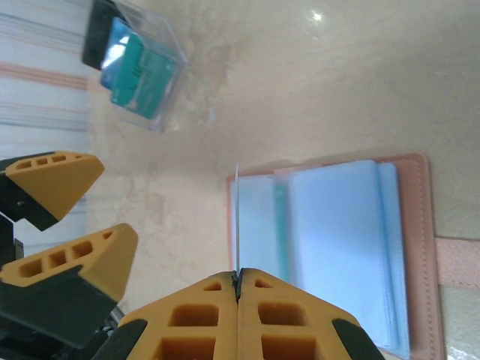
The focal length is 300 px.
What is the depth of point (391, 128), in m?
0.16
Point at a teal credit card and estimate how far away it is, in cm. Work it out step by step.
Pixel: (145, 75)
Opposite edges: (120, 69), (170, 86)
Size in pixels = √((170 − 120)² + (86 − 69)²) = 53 px
Actual size ≈ 5.9 cm
Depth = focal length × actual size ÷ size in pixels = 300 × 5.9 ÷ 53 = 33.4 cm
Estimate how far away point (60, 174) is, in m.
0.23
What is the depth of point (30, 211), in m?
0.23
